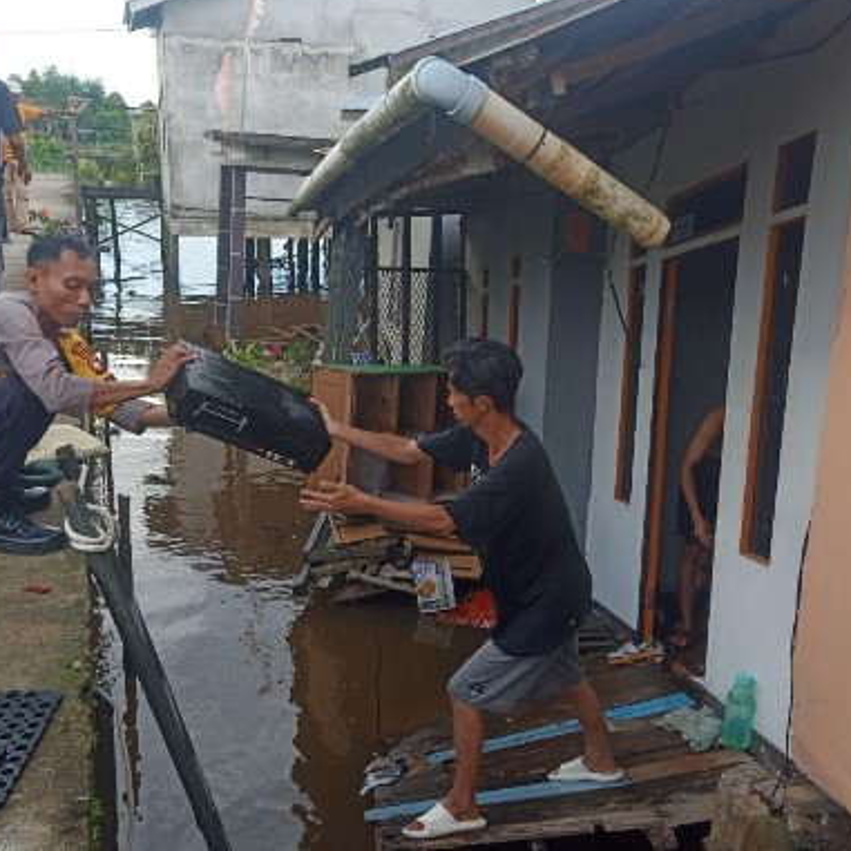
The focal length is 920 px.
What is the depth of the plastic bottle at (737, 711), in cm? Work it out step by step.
Edge pixels: (745, 672), (733, 749)
Actual size ≈ 37.5 cm
Apparent size = sqrt((745 - 733)^2 + (749 - 672)^2) = 78 px
Distance from the camera = focal length * actual size / apparent size = 920 * 37.5 / 78 = 442.3 cm
